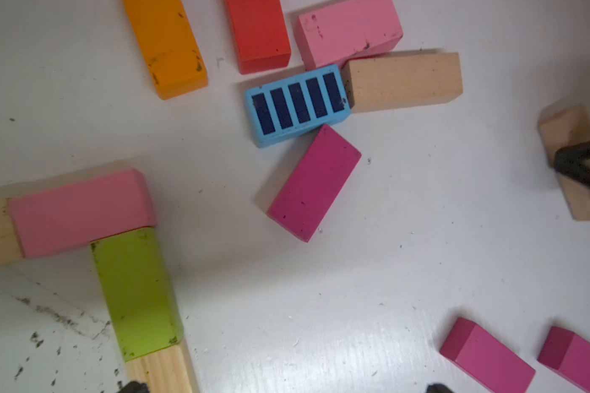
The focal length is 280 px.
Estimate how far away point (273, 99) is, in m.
0.16
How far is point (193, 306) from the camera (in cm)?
16.4
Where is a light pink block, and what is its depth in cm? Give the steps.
Position in the image: (81, 213)
Edge pixels: (74, 183), (89, 242)
Size in pixels = sqrt((89 - 74)^2 + (242 - 183)^2) = 61 px
Real size ≈ 2.9 cm
Distance = focal length * real size / size in pixels = 280 * 2.9 / 61 = 13.3 cm
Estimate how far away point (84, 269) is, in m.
0.15
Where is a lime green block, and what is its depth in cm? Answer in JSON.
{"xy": [136, 291], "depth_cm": 14.5}
